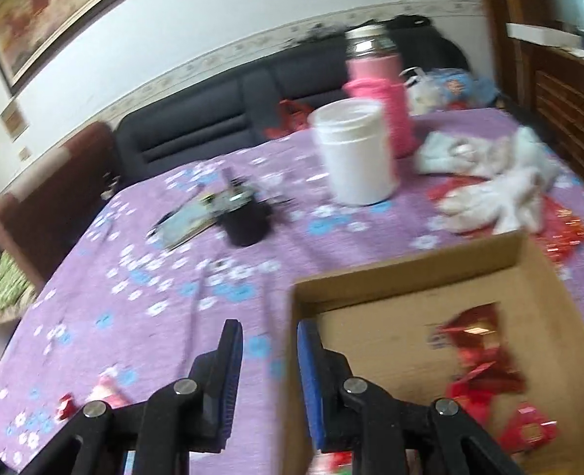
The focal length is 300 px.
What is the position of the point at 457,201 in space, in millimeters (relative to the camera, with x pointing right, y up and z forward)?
(172, 38, 278)

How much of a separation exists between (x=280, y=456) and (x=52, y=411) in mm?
299

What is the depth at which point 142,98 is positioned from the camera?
58.54 inches

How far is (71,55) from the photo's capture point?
125.6 centimetres

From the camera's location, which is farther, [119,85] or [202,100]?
[119,85]

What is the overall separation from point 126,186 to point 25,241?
642mm

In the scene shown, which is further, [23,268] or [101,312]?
[23,268]

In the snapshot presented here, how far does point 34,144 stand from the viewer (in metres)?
1.65

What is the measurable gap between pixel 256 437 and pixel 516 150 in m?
0.37

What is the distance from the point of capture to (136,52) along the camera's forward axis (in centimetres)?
130.7

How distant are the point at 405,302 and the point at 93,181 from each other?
170.7cm

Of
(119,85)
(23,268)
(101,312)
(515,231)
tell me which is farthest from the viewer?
(119,85)

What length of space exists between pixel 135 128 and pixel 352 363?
5.384 ft

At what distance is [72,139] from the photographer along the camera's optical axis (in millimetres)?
1323

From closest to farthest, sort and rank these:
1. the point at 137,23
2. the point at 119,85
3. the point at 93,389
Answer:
the point at 93,389 < the point at 137,23 < the point at 119,85

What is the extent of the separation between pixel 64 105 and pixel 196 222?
6.421 feet

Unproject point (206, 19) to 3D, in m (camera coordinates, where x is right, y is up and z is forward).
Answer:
(-0.416, 1.130, 1.217)

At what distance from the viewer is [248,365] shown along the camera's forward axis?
228mm

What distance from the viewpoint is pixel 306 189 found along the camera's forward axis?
0.40m

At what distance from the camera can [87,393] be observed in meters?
0.24

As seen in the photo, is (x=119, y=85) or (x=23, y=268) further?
(x=119, y=85)

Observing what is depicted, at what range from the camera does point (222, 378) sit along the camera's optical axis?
81 mm

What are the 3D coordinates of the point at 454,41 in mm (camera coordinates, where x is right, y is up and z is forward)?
(843, 998, 1132)
